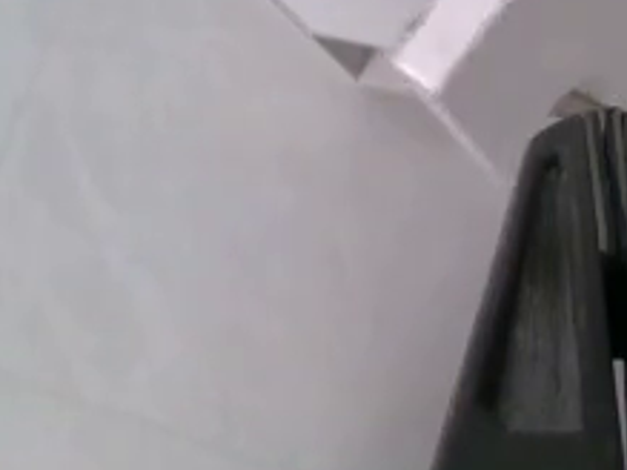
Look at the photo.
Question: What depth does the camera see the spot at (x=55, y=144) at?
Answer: 1.3 m

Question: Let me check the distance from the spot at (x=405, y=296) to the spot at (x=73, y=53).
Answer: 0.6 m

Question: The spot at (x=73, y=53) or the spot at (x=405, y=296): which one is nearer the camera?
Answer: The spot at (x=405, y=296)

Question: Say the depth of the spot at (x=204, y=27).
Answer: 1.3 m

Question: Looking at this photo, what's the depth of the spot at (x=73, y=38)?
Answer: 1.4 m

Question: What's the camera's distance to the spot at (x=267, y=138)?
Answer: 1.2 m

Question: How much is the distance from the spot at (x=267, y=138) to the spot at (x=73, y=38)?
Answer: 0.3 m

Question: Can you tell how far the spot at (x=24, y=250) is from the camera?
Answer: 1.3 m

